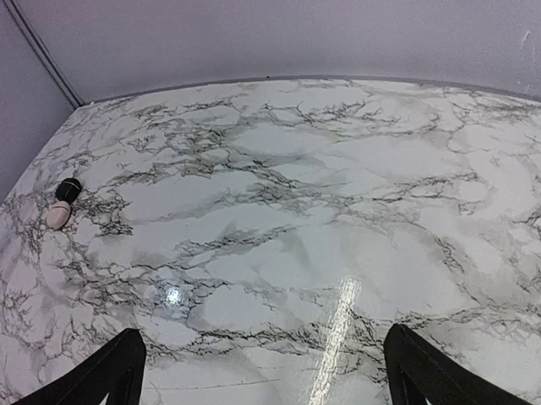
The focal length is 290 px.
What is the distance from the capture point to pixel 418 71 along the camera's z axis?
1.257 feet

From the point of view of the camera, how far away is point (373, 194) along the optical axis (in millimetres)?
278

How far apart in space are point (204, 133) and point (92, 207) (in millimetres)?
207

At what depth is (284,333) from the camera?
0.22m

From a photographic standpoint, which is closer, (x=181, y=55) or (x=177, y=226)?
(x=177, y=226)

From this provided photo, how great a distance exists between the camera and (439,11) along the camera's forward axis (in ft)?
0.96

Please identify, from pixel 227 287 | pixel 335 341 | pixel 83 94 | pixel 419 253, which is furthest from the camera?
pixel 83 94

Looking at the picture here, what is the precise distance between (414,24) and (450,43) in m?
0.06

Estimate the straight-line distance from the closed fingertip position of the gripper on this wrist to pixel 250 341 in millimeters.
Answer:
145

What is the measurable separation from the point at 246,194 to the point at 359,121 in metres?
0.17

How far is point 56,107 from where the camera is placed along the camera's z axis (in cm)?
70.8

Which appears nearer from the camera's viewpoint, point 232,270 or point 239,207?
point 232,270

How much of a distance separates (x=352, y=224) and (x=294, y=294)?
8.6 cm

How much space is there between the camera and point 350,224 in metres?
0.26

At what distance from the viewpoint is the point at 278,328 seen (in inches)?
8.80

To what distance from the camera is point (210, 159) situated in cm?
37.6

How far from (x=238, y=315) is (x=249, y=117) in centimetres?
28.0

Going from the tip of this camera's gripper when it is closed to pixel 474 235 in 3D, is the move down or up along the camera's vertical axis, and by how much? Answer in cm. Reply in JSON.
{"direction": "up", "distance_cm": 1.9}

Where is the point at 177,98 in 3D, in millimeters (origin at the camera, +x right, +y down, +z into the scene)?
(-164, -196, 520)

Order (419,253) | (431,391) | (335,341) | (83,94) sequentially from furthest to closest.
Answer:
(83,94)
(419,253)
(335,341)
(431,391)

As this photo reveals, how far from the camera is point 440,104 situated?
0.33m

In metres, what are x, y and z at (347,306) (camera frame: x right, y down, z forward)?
(0.068, 0.086, 0.219)

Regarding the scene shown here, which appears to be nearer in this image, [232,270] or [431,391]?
[431,391]

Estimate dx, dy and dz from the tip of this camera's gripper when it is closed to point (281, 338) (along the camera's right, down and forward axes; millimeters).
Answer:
(13, 60, 124)

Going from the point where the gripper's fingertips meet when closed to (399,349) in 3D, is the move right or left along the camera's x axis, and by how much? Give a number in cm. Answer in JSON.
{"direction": "right", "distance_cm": 4.7}

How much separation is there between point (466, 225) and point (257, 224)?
0.21m

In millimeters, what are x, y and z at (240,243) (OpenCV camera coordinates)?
(-23, 42, 286)
